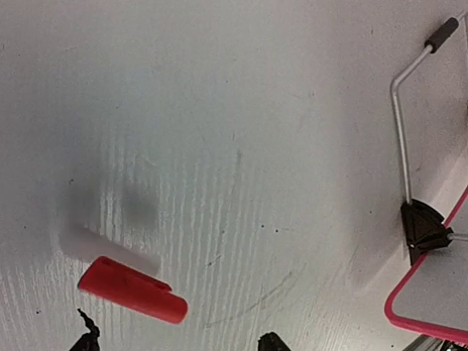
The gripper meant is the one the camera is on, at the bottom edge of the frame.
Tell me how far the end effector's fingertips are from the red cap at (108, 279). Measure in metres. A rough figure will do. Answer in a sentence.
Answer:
The red cap at (108, 279) lies roughly 0.04 m from the fingertips.
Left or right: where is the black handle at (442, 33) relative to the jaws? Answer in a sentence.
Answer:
The lateral correction needed for the black handle at (442, 33) is to the right.
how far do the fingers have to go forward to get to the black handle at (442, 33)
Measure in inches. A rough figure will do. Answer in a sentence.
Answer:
Measured along the approach axis, the fingertips are short of the black handle at (442, 33) by 6 in.
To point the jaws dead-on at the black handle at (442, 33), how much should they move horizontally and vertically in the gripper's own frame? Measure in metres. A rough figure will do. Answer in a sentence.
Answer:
Aligning the claw with the black handle at (442, 33) in the end effector's frame takes 0.19 m to the right and 0.10 m up.
